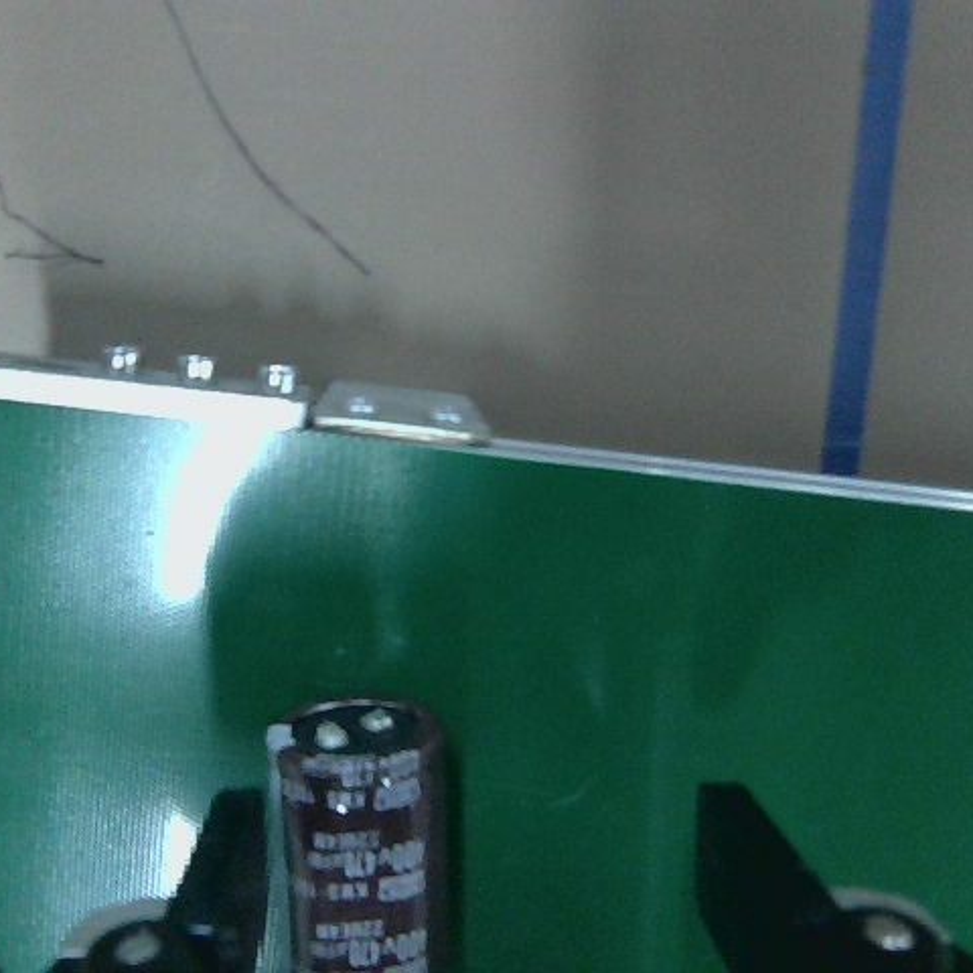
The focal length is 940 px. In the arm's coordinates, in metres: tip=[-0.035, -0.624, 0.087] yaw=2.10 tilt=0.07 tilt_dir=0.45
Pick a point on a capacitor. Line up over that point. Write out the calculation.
Capacitor: pixel (359, 761)
Spot straight below the gripper: (467, 769)
Gap right in the picture ≈ -0.019 m
Gap up in the picture ≈ 0.012 m
Picture right, in the arm's axes = (cos(yaw), sin(yaw)) = (cos(2.10), sin(2.10)) = (-0.505, 0.863)
Picture up, in the arm's axes = (-sin(yaw), cos(yaw)) = (-0.863, -0.505)
Move = gap right × picture right + gap up × picture up = -0.019 × (-0.505, 0.863) + 0.012 × (-0.863, -0.505) = (-0.001, -0.022) m
New position = tip + move = (-0.035, -0.624) + (-0.001, -0.022) = (-0.036, -0.646) m
Distance to move = √((-0.001)² + (-0.022)²) = 0.022 m
Already lined up (within 0.02 m)? 0.022 ≥ 0.02, so no
